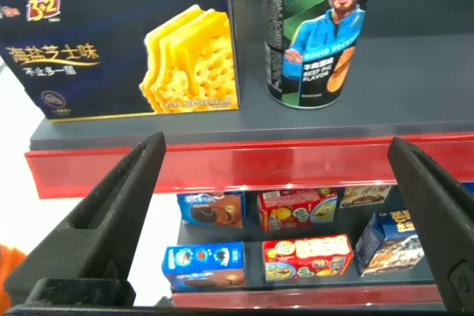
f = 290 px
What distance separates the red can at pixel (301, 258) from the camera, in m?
0.516 m

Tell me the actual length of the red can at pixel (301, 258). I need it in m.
0.159 m

